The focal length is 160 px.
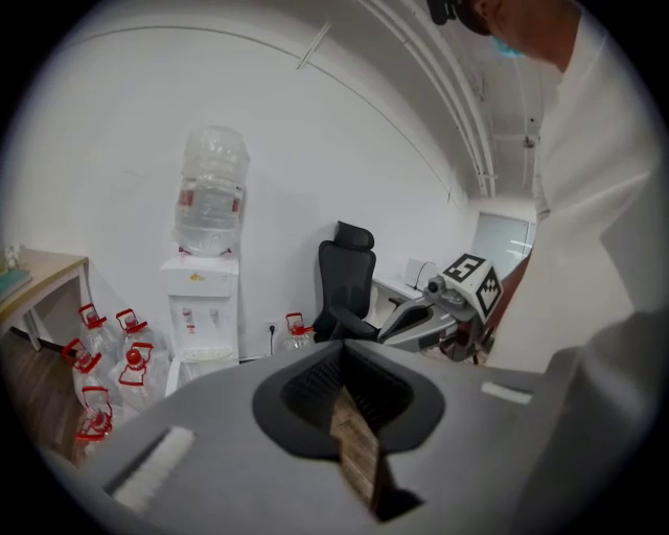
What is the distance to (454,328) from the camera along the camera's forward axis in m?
0.169

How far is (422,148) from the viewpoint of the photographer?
1400 millimetres

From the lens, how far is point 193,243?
18.66 inches

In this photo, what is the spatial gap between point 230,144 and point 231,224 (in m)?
0.308

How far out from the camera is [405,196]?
140.7 centimetres

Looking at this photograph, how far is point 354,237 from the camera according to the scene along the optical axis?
107.8 centimetres

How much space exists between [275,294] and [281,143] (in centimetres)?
89.5

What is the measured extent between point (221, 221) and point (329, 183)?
699 mm

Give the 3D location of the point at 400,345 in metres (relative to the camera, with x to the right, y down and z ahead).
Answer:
(0.077, 0.095, 0.171)

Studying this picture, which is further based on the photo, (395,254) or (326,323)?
(395,254)

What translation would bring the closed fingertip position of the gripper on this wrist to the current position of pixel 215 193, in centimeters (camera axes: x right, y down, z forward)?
(-43.8, -31.4, 34.0)

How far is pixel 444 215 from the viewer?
6.687ft

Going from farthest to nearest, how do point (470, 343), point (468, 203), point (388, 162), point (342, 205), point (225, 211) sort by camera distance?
point (468, 203)
point (388, 162)
point (342, 205)
point (225, 211)
point (470, 343)

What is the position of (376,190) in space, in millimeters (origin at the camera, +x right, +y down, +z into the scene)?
(325, -620, 1184)

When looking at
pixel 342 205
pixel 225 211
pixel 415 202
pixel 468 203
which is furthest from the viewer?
pixel 468 203

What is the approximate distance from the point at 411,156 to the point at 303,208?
1300mm

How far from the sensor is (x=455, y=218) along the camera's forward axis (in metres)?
2.353

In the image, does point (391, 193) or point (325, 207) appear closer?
point (325, 207)

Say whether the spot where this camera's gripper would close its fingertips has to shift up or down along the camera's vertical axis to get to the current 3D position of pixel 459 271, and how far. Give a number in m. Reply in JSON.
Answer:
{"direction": "up", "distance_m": 0.047}

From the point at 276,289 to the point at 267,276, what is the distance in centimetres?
11.2

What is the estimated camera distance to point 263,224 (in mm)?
805

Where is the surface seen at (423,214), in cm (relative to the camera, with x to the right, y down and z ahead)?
(103.2, -62.1, 168.1)

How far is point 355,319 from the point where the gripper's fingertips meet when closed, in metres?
0.589

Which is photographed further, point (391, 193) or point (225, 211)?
point (391, 193)

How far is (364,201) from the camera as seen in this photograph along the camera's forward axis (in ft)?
3.749

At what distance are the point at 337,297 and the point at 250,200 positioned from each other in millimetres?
764

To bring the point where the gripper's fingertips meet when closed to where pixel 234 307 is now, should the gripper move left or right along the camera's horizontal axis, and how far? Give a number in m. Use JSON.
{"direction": "left", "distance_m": 0.427}
